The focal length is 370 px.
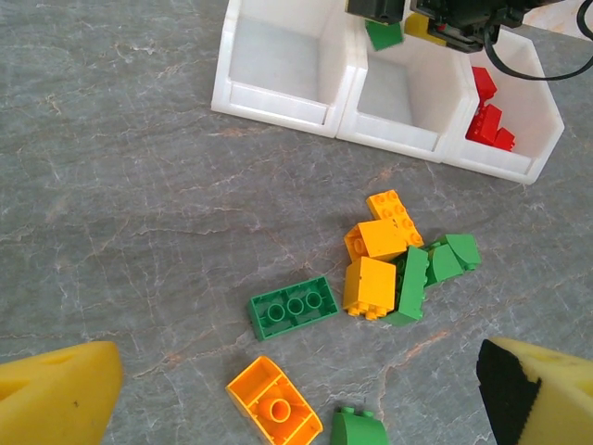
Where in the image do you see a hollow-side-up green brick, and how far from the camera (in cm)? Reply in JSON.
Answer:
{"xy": [293, 306], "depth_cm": 28.4}

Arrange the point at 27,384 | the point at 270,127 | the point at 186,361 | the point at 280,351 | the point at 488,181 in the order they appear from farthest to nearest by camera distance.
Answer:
the point at 488,181
the point at 270,127
the point at 280,351
the point at 186,361
the point at 27,384

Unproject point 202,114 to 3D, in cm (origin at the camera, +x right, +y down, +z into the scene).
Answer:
(-8.7, -10.6, 35.4)

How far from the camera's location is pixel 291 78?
407 millimetres

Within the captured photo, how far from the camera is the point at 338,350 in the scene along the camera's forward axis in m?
0.295

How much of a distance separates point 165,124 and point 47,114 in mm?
96

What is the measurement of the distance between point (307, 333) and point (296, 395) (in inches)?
2.55

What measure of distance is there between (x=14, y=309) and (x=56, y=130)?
150 millimetres

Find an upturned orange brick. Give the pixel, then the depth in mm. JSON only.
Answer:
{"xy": [273, 408], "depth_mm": 235}

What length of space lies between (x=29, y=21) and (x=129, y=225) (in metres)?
0.233

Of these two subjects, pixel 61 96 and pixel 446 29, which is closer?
pixel 446 29

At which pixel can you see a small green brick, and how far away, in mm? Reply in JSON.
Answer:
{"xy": [357, 428], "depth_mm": 252}

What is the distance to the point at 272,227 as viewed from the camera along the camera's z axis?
324 mm

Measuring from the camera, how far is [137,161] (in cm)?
31.4

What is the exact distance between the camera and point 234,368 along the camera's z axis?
0.267m

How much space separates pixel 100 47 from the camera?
353 millimetres

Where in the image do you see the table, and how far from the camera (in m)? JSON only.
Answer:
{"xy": [120, 204], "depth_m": 0.294}

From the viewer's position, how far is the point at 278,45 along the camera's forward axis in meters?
0.423

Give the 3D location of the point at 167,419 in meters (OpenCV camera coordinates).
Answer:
(-0.083, 0.131, 0.241)

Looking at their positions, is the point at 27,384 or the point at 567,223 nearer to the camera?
the point at 27,384

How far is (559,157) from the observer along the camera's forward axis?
1.623 ft
